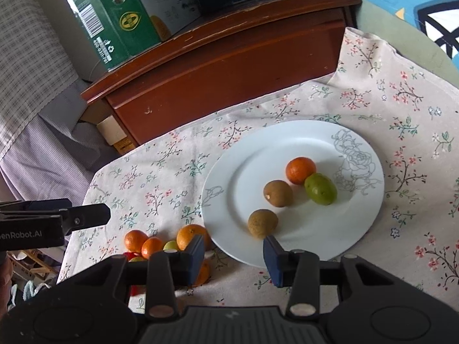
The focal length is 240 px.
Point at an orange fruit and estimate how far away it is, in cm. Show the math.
Pixel: (300, 168)
Edges: (289, 180), (310, 159)
Apparent size = √((310 - 289)² + (180 - 159)²) = 30 px
True size ≈ 3.1 cm
Distance = focal length · true size / apparent size = 240 · 3.1 / 30 = 24.8 cm
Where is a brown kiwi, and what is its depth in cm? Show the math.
Pixel: (262, 222)
Edges: (253, 236), (270, 210)
Apparent size = √((270 - 253)² + (236 - 210)²) = 31 px
True size ≈ 2.9 cm
Distance = focal length · true size / apparent size = 240 · 2.9 / 31 = 22.5 cm
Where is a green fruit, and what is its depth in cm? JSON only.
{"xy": [319, 187], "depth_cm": 21.5}
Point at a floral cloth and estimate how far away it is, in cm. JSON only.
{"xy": [431, 138], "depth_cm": 20.6}
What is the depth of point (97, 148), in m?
0.576
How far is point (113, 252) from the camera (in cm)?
30.1
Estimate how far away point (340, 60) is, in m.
0.319
